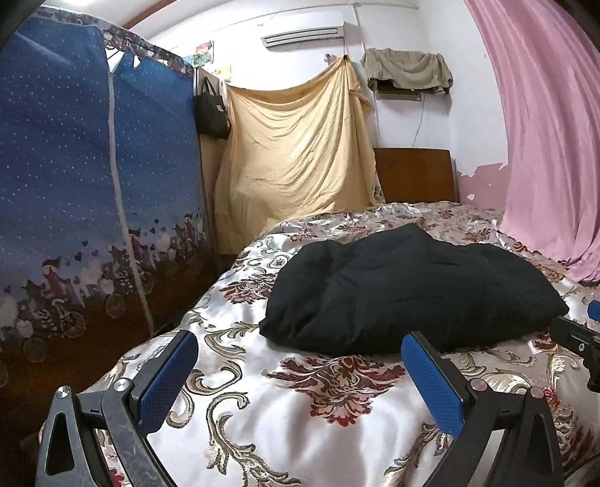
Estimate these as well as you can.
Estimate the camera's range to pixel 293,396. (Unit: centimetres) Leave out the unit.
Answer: 16.9
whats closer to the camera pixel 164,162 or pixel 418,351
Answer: pixel 418,351
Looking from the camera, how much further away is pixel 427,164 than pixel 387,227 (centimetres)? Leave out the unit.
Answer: 82.3
